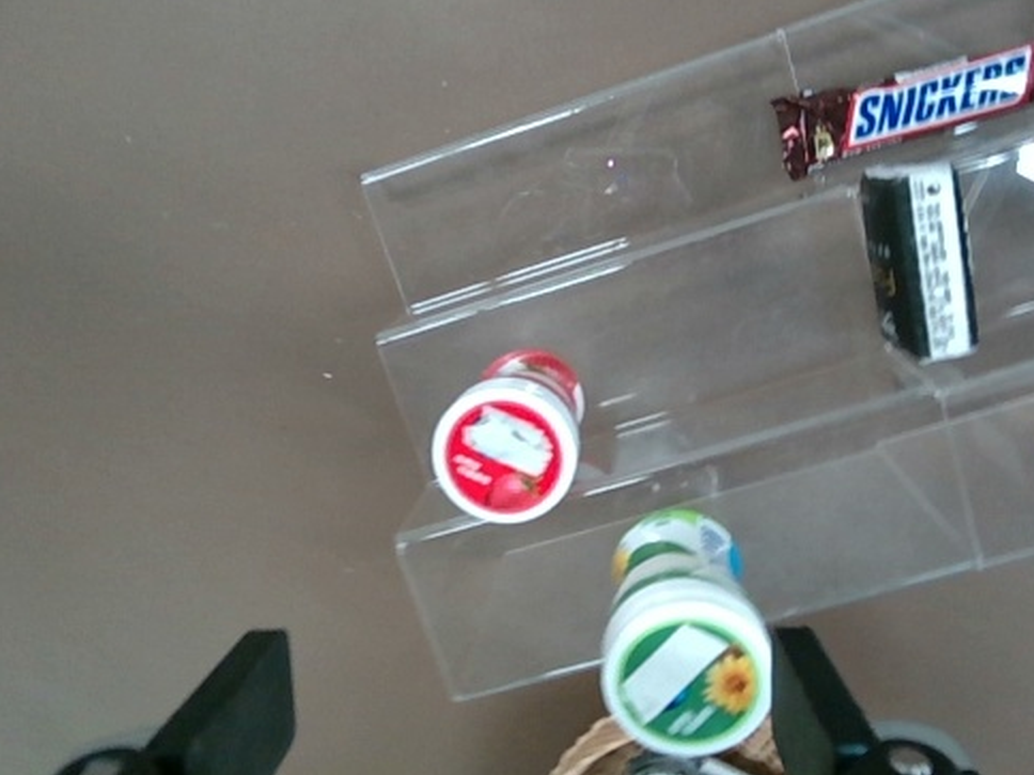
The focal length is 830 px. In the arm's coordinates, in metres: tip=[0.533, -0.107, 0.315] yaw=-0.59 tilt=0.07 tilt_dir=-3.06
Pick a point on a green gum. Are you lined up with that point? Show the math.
Green gum: pixel (678, 665)
Where the gripper would land: (598, 374)
Offset right in the image ≈ 0.031 m
Offset up in the image ≈ -0.061 m
Image right, in the arm's axes = (cos(yaw), sin(yaw)) = (cos(-0.59), sin(-0.59)) = (0.831, -0.556)
Image up, in the arm's axes = (-sin(yaw), cos(yaw)) = (0.556, 0.831)
Move = offset right · image right + offset up · image up = 0.031 · (0.831, -0.556) + (-0.061) · (0.556, 0.831) = (-0.008, -0.068) m
New position = tip + move = (0.533, -0.107) + (-0.008, -0.068) = (0.525, -0.175) m
Length of the move = √((-0.008)² + (-0.068)²) = 0.068 m
Lined up (within 0.02 m)? 0.068 ≥ 0.02, so no
